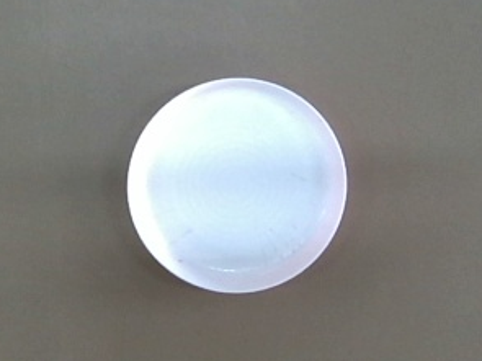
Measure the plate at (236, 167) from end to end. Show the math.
True span ≈ 18.4 cm
Endpoints: (128, 185), (345, 185)
Apparent span = 345 - 128 = 217 px
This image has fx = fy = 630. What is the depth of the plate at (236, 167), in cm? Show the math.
Distance = focal length · true span / apparent span = 630 · 18.4 / 217 = 53.4 cm
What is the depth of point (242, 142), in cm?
54.1
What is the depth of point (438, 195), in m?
0.555
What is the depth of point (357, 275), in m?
0.568
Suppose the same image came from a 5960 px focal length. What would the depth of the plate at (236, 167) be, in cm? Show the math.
Distance = focal length · true span / apparent span = 5960 · 18.4 / 217 = 505.4 cm
